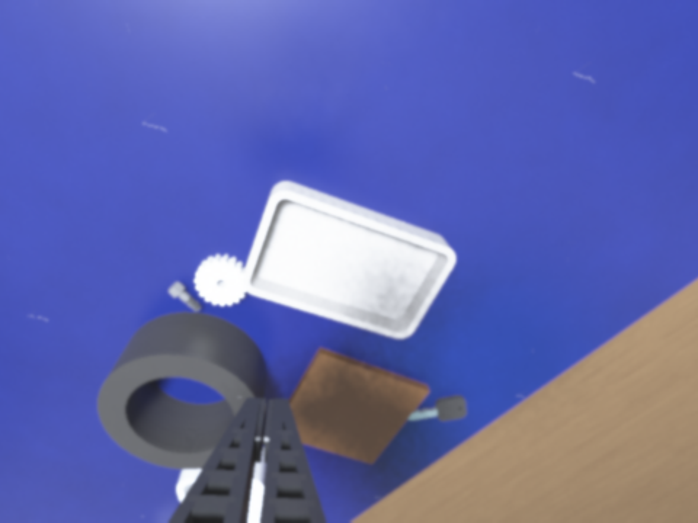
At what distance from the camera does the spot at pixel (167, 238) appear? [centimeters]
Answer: 26.2 centimeters.
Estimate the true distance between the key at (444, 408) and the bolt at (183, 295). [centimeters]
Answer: 23.5 centimeters.
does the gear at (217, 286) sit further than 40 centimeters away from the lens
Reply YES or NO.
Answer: NO.
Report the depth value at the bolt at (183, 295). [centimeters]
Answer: 27.6 centimeters.
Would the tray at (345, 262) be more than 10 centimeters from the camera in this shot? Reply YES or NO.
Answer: YES.
